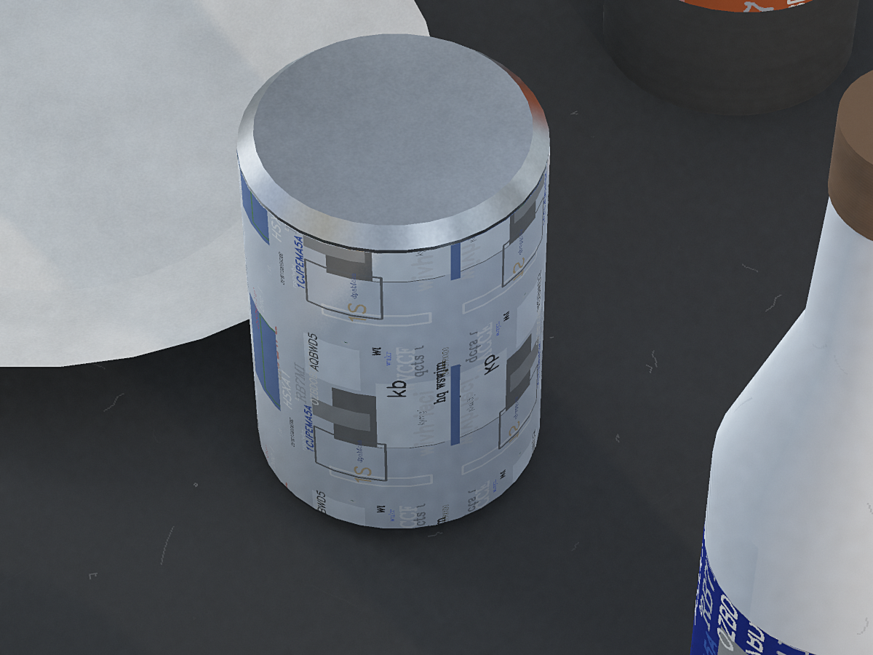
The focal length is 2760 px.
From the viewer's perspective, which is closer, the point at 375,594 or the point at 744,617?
the point at 744,617

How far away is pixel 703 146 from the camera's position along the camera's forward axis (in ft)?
2.640

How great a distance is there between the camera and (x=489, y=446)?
2.268ft

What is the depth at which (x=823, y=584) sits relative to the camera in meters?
0.524

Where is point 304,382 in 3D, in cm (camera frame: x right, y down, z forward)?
(-3.2, 1.3, 67.2)

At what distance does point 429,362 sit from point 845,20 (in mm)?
217

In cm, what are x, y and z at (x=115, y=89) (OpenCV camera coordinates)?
(-9.5, -7.0, 81.6)

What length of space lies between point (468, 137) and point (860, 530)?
171 millimetres

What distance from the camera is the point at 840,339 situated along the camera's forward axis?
0.499 m

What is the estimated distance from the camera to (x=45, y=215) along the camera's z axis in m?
0.780

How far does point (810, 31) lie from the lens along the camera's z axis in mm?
797

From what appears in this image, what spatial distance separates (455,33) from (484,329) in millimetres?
203

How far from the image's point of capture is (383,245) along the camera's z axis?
62.8 centimetres

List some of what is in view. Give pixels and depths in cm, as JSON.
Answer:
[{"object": "can", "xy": [396, 277], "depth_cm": 63.4}]

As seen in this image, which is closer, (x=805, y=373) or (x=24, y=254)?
(x=805, y=373)

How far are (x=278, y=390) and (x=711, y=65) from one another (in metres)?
0.189

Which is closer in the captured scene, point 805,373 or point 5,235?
point 805,373

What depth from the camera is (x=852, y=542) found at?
518 millimetres
